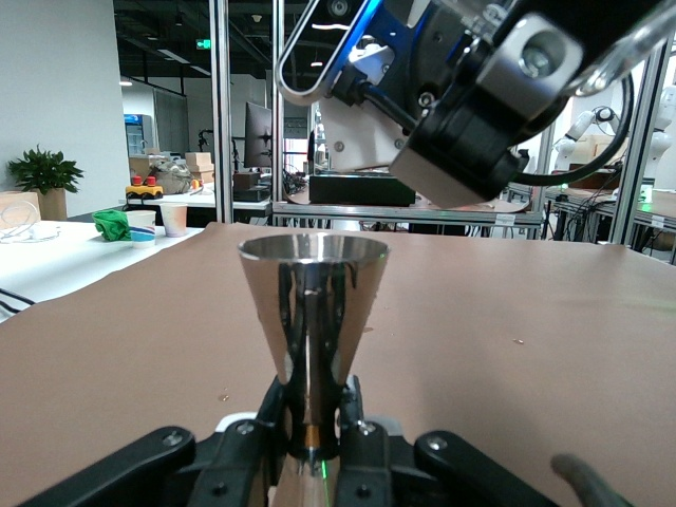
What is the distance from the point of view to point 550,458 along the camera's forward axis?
0.33m

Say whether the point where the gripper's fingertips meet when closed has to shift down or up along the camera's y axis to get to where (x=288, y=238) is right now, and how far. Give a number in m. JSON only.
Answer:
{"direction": "up", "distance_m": 0.069}

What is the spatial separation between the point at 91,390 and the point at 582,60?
1.513 feet

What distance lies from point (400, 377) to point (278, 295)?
0.36m

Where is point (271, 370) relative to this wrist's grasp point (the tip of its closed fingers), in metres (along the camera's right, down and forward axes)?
(-0.065, 0.060, 0.281)

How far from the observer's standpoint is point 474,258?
0.96 meters

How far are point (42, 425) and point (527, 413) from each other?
431 mm

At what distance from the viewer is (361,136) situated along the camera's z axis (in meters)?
0.26

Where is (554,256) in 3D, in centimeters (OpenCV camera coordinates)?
(52.4, -0.5, 100.3)

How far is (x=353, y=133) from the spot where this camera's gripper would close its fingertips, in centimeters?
17.1

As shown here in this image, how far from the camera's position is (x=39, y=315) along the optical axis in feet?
1.84

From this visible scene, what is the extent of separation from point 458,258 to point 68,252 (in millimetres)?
904

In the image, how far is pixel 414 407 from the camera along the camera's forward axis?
0.39 metres

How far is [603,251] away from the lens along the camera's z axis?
3.503 feet

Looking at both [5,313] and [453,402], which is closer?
[453,402]

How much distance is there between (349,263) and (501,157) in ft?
0.33

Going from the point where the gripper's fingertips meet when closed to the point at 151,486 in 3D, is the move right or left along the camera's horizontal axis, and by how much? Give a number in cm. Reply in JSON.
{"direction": "left", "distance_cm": 3.7}

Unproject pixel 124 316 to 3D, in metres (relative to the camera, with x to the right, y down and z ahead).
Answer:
(-0.305, 0.082, 0.572)

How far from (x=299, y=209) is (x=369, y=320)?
1276mm

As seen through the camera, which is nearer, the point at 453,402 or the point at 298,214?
the point at 453,402

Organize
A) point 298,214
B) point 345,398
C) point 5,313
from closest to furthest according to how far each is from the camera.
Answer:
point 345,398 → point 5,313 → point 298,214

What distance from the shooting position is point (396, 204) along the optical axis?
6.149 feet

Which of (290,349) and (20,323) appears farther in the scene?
(20,323)

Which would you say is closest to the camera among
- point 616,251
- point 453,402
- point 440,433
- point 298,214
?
point 440,433

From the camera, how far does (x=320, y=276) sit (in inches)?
4.29

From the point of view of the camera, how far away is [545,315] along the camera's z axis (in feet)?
2.06

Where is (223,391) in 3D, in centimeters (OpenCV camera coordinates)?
(-11.7, 13.2, 40.4)
